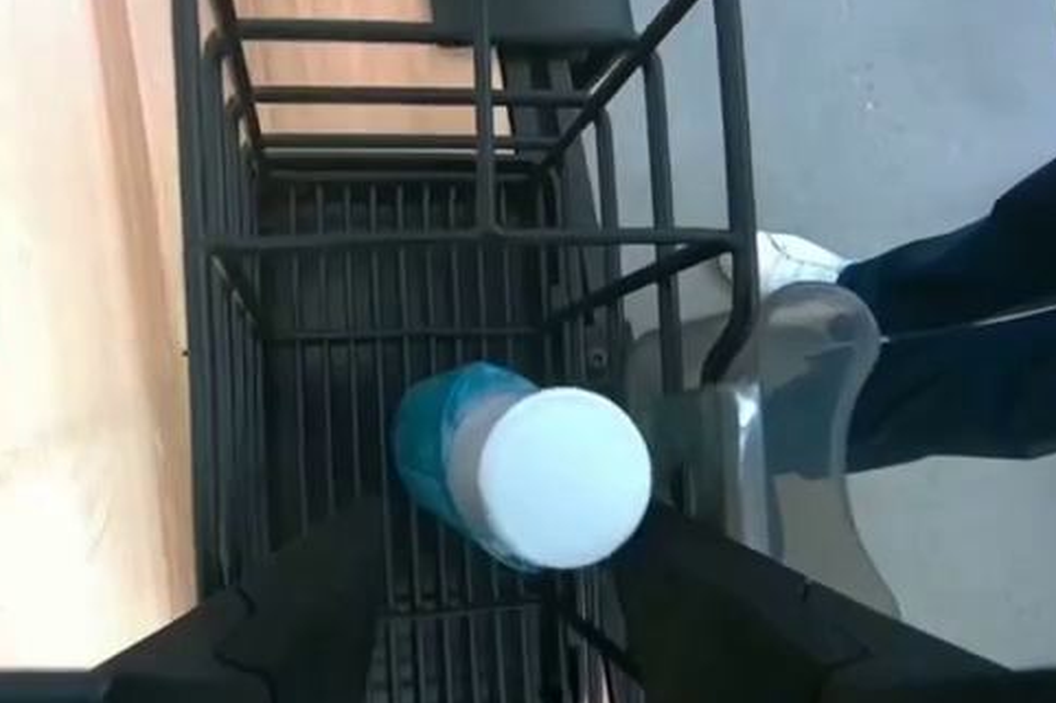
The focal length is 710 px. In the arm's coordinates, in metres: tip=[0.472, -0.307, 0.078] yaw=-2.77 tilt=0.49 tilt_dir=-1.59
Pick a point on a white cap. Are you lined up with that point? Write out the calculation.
White cap: pixel (555, 502)
Spot straight below the gripper: (506, 513)
Error right in the picture ≈ -0.001 m
Error up in the picture ≈ 0.004 m
Picture right, in the arm's axes = (cos(yaw), sin(yaw)) = (cos(-2.77), sin(-2.77)) = (-0.932, -0.363)
Picture up, in the arm's axes = (-sin(yaw), cos(yaw)) = (0.363, -0.932)
Move = error right × picture right + error up × picture up = -0.001 × (-0.932, -0.363) + 0.004 × (0.363, -0.932) = (0.002, -0.003) m
Target = tip + move = (0.472, -0.307) + (0.002, -0.003) = (0.474, -0.310) m
Length of the move = √(0.002² + (-0.003)²) = 0.004 m
Lined up (within 0.02 m)? 0.004 < 0.02, so yes
